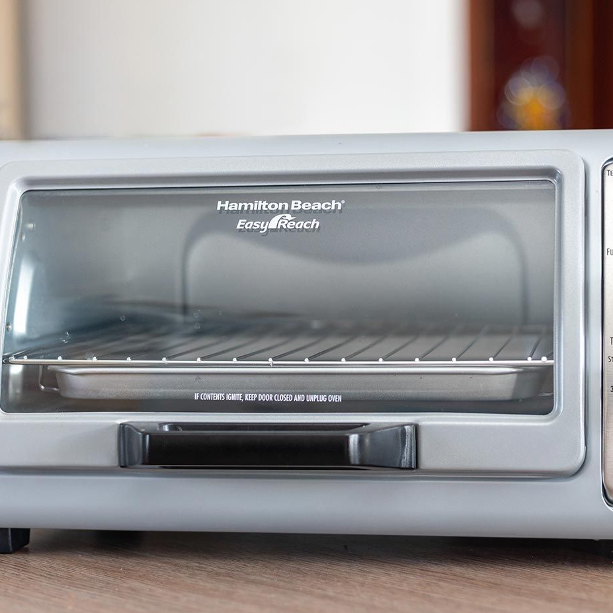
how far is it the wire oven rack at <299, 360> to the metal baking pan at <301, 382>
~13 mm
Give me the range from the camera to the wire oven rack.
~719 mm
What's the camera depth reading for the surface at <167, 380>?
~721 mm
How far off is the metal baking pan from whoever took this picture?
~712 mm
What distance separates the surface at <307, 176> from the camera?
~732 mm
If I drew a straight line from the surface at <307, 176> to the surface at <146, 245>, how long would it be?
~107 mm
